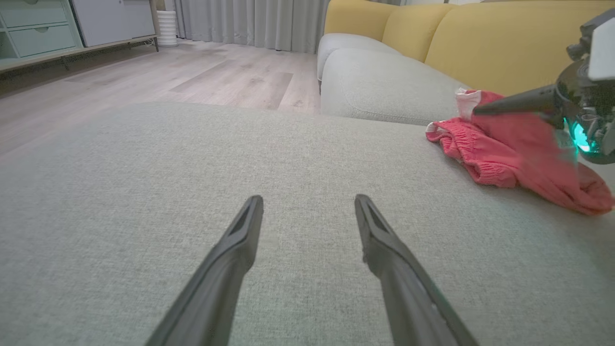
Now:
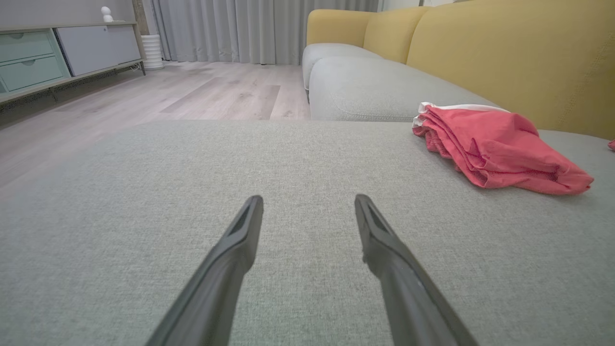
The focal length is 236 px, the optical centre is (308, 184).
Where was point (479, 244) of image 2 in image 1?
[482, 272]
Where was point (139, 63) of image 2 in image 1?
[153, 39]
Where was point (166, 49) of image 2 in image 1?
[181, 26]
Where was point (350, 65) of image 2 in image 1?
[366, 58]
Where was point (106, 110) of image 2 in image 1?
[115, 84]
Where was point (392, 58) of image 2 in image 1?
[411, 55]
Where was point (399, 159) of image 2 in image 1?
[405, 166]
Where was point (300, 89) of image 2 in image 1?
[312, 79]
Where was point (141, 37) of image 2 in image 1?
[157, 12]
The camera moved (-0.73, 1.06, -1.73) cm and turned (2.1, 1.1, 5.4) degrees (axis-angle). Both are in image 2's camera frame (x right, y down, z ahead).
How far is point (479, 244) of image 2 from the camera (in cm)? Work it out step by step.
Match in image 1: (482, 272)
Lens distortion: small
Corrected for the turn = (482, 272) rotated by (-2.1, -1.1, -5.4) degrees = (485, 264)
Parallax in y = 264 - 244 = 20 px
Pixels from centre = 264 - 184 = 80 px
Depth = (focal length * move down - pixels from centre * move ahead) / parallax = (236 * 1.06 - 80 * (-1.73)) / 20 = (250.16 - (-138.4)) / 20 = 388.56 / 20 = 19.4 cm
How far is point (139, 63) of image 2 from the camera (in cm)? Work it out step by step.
Match in image 1: (153, 39)
Lens distortion: too large to triangulate
Estimated depth ~ 247.1 cm
